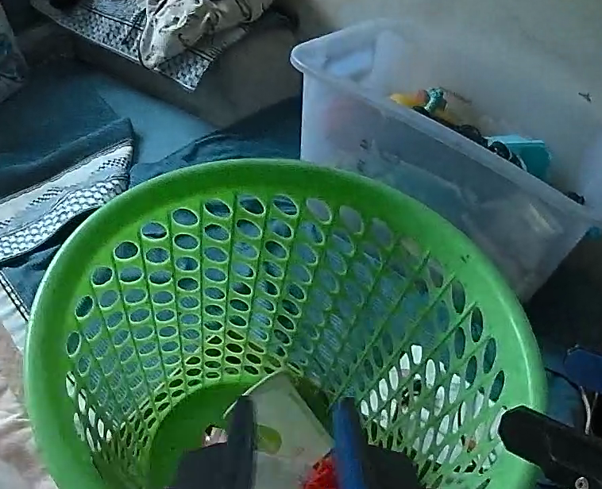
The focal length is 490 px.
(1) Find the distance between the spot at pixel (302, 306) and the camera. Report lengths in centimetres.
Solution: Around 39.5 centimetres.
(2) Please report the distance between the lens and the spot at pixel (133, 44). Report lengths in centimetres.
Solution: Close to 90.5 centimetres.
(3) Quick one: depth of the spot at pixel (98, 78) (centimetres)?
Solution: Approximately 102.9 centimetres.
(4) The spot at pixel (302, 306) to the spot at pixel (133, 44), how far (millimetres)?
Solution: Just about 769 millimetres.
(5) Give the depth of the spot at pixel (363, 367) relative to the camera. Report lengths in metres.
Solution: Close to 0.400 metres.
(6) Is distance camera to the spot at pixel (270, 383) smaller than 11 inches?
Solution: no
